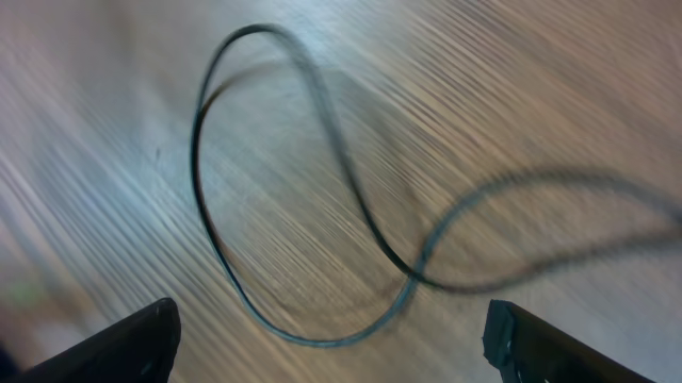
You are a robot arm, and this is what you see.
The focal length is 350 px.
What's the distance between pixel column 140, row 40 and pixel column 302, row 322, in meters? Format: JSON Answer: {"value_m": 0.199}
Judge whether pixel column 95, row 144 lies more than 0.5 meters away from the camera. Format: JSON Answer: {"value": false}
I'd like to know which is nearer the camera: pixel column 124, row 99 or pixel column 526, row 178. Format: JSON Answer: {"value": "pixel column 526, row 178"}
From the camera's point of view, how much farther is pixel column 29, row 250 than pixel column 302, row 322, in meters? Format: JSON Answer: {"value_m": 0.070}
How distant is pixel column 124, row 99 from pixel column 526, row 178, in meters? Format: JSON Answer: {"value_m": 0.239}
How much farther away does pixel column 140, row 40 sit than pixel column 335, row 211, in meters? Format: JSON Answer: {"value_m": 0.029}
